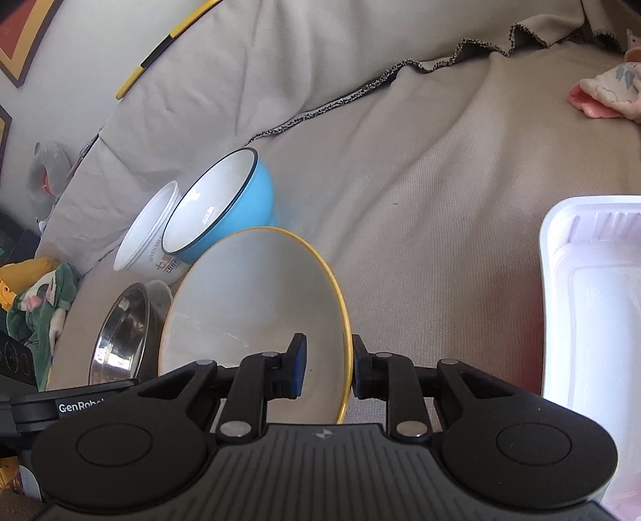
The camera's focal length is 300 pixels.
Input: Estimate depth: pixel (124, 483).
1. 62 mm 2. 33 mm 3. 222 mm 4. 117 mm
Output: 2
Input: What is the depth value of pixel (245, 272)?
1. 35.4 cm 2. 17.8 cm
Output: 2
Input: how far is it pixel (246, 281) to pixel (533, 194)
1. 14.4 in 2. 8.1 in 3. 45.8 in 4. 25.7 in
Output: 2
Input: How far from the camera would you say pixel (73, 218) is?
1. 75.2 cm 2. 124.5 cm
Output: 1
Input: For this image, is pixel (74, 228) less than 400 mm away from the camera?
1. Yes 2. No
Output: 2
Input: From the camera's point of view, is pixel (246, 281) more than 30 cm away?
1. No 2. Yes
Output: 1
